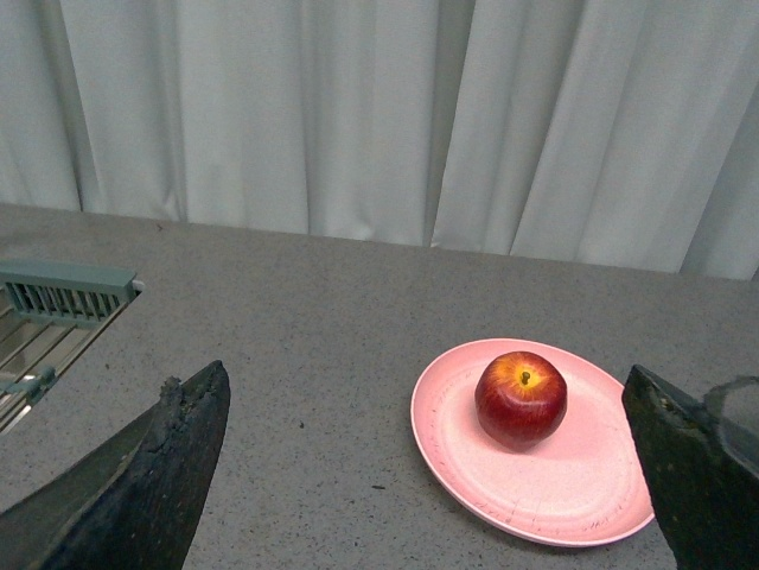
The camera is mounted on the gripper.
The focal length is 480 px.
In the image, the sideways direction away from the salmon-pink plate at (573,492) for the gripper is left.
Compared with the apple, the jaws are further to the left in the image.
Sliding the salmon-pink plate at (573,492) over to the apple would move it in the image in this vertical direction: up.
